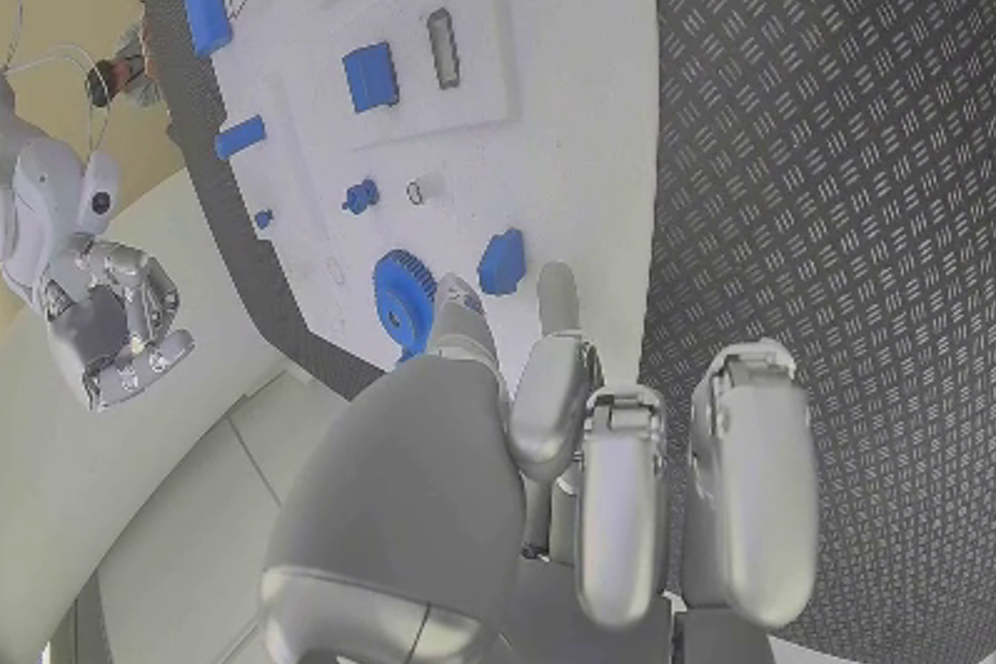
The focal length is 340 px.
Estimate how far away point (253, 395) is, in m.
1.455
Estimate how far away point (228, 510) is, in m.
1.028
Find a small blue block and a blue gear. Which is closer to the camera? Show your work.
Small blue block: pixel (368, 71), depth ≈ 11.5 cm
Blue gear: pixel (405, 290), depth ≈ 20.0 cm
Comparison: 11.5 < 20.0
Closer: small blue block
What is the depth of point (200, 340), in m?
1.200
